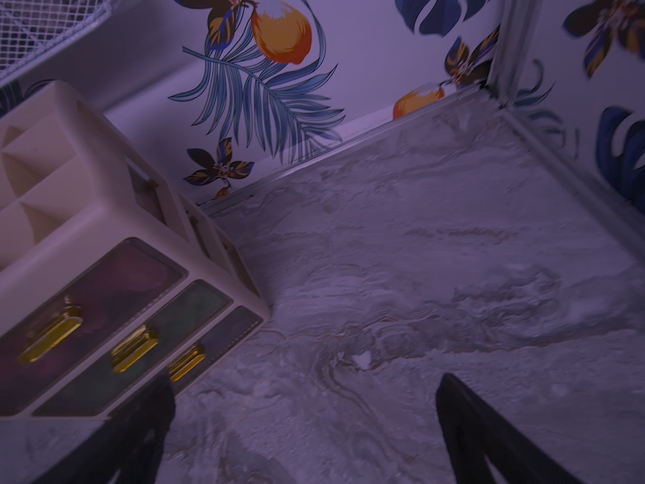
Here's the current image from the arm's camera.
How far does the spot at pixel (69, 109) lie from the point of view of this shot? ~218 millimeters
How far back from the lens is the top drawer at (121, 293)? ~221 millimeters
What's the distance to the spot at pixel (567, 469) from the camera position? ~242 millimeters
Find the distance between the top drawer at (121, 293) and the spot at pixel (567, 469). ~400 millimeters
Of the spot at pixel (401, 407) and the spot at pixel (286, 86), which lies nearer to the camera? the spot at pixel (401, 407)
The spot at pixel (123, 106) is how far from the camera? ~383 millimeters
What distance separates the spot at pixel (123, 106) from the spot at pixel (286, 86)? ~244 millimeters
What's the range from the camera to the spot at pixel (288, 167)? ~517 millimeters
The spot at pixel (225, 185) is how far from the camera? ~537 millimeters
